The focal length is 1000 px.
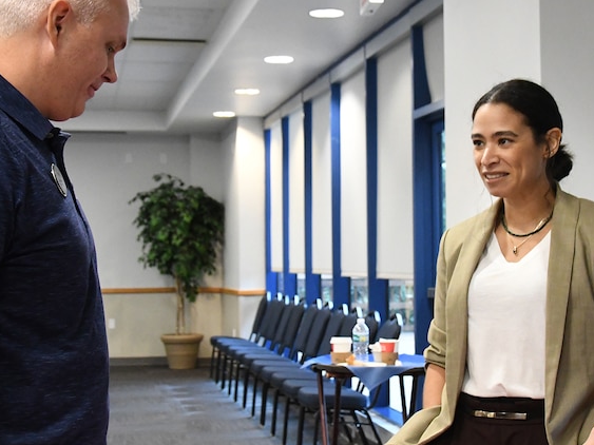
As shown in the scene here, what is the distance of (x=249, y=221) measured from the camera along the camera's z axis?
12082mm

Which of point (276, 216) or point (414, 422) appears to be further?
point (276, 216)

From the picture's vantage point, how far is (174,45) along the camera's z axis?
29.2 feet

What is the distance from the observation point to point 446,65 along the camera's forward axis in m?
4.43

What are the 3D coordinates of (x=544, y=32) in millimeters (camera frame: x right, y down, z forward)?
(883, -679, 3540)

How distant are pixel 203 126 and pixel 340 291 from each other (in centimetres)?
452

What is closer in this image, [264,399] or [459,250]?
[459,250]

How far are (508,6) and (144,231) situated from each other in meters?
9.81

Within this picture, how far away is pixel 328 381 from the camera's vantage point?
24.0 ft

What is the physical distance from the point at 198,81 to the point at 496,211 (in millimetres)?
7438

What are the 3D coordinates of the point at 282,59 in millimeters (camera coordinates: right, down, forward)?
(-121, -1371, 8505)

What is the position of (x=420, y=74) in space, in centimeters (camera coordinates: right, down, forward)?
(82, -99, 668)

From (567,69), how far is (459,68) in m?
0.76

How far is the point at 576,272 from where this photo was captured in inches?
85.1

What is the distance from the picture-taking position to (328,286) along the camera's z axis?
1005 cm

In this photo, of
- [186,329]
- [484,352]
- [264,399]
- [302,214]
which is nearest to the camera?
[484,352]

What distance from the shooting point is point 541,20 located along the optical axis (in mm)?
3538

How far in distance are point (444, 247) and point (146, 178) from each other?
1160 cm

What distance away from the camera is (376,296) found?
783 centimetres

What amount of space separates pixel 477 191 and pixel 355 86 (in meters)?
4.60

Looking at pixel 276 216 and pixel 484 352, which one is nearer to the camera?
pixel 484 352

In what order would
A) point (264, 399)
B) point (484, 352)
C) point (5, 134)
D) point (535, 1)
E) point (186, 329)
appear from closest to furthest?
point (5, 134) → point (484, 352) → point (535, 1) → point (264, 399) → point (186, 329)

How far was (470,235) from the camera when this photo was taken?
2390 millimetres
